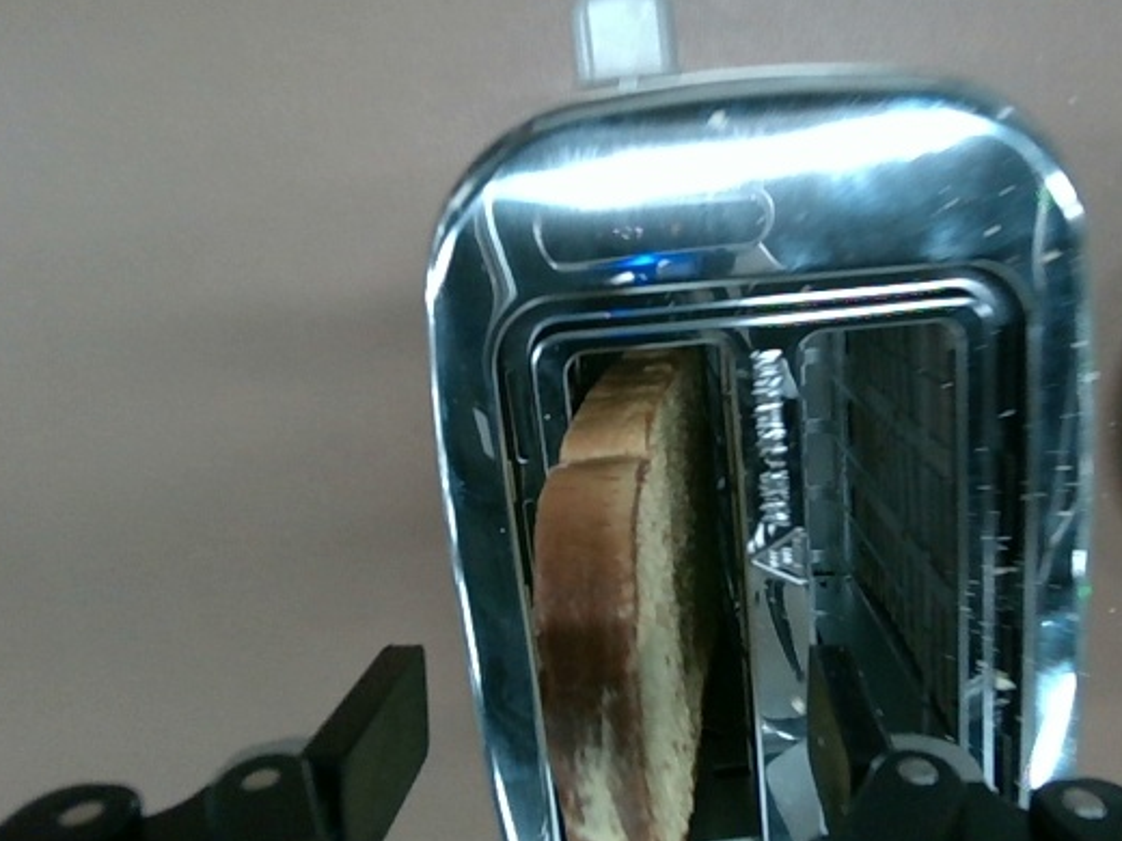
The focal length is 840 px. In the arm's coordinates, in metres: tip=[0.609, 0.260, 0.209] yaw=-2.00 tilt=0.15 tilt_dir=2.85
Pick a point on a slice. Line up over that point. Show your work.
Slice: pixel (626, 587)
Where the gripper would land: (616, 676)
Gap right in the image ≈ 0.003 m
Gap up in the image ≈ 0.025 m
Image right, in the arm's axes = (cos(yaw), sin(yaw)) = (cos(-2.00), sin(-2.00)) = (-0.416, -0.909)
Image up, in the arm's axes = (-sin(yaw), cos(yaw)) = (0.909, -0.416)
Move = gap right × image right + gap up × image up = 0.003 × (-0.416, -0.909) + 0.025 × (0.909, -0.416) = (0.021, -0.013) m
New position = tip + move = (0.609, 0.260) + (0.021, -0.013) = (0.630, 0.247) m
Distance to move = √(0.021² + (-0.013)²) = 0.025 m
Lined up before moving (within 0.02 m)? 0.025 ≥ 0.02, so no
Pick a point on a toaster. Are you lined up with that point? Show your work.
Toaster: pixel (857, 233)
Where the gripper would land: (616, 676)
Gap right in the image ≈ 0.051 m
Gap up in the image ≈ 0.083 m
Image right, in the arm's axes = (cos(yaw), sin(yaw)) = (cos(-2.00), sin(-2.00)) = (-0.416, -0.909)
Image up, in the arm's axes = (-sin(yaw), cos(yaw)) = (0.909, -0.416)
Move = gap right × image right + gap up × image up = 0.051 × (-0.416, -0.909) + 0.083 × (0.909, -0.416) = (0.054, -0.081) m
New position = tip + move = (0.609, 0.260) + (0.054, -0.081) = (0.663, 0.179) m
Distance to move = √(0.054² + (-0.081)²) = 0.097 m
Lined up (within 0.02 m)? 0.097 ≥ 0.02, so no
